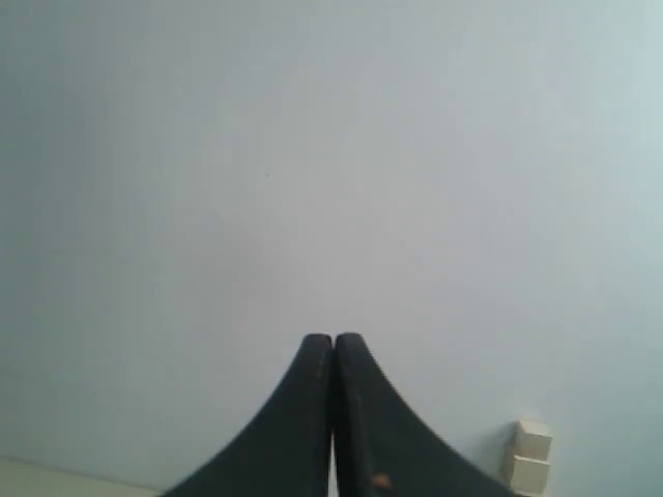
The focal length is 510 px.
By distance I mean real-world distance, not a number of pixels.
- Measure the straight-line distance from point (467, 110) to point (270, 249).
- About 35.6 cm, straight-line.
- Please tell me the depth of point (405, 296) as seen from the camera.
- Approximately 77.6 cm.
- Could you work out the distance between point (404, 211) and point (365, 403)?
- Just about 68.7 cm.
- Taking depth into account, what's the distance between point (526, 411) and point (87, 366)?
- That's roughly 69.6 cm.
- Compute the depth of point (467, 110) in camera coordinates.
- I'd say 73.3 cm.
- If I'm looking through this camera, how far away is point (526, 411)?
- It's about 77.7 cm away.
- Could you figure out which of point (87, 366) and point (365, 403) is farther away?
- The more distant is point (87, 366).
